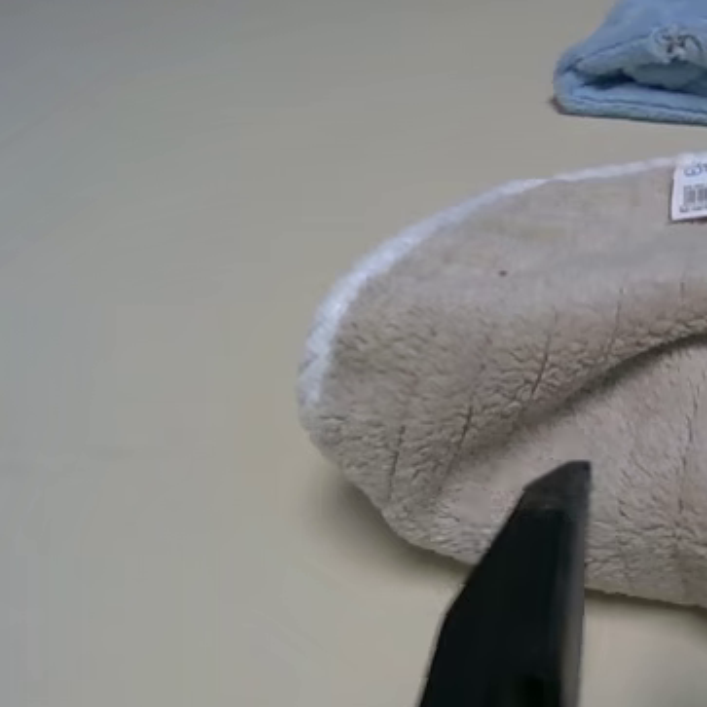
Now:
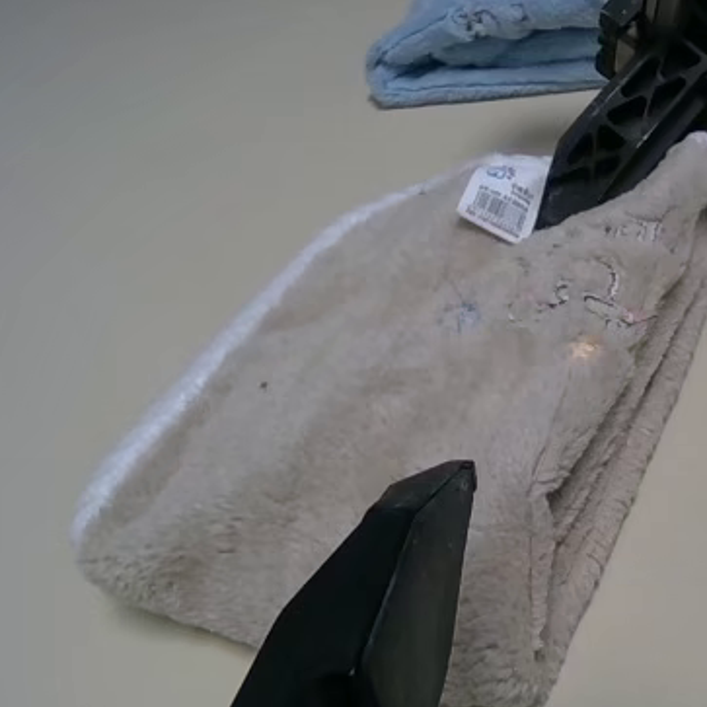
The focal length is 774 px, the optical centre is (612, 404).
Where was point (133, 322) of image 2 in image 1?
[308, 276]
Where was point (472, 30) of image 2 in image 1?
[672, 52]
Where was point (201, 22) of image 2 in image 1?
[390, 3]
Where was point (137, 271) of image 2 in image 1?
[315, 228]
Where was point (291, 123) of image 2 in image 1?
[472, 112]
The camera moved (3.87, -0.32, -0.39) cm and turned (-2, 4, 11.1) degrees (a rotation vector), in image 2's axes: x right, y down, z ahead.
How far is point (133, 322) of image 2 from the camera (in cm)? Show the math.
Match in image 1: (308, 276)
Lens distortion: small
Without the rotation = (308, 276) rotated by (2, -4, -11.1) degrees = (220, 312)
Parallax in x = 220 - 133 = 87 px
Pixels from centre = 220 - 612 = -392 px
Depth = (focal length × move right - pixels from centre × move ahead) / parallax = (774 × 3.87 - (-392) × (-0.39)) / 87 = (2995.38 - 152.88) / 87 = 2842.5 / 87 = 32.7 cm
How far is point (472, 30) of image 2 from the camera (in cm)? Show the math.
Match in image 1: (672, 52)
Lens distortion: small
Without the rotation = (672, 52) rotated by (2, -4, -11.1) degrees = (546, 19)
Parallax in x = 546 - 472 = 74 px
Pixels from centre = 546 - 612 = -66 px
Depth = (focal length × move right - pixels from centre × move ahead) / parallax = (774 × 3.87 - (-66) × (-0.39)) / 74 = (2995.38 - 25.74) / 74 = 2969.64 / 74 = 40.1 cm
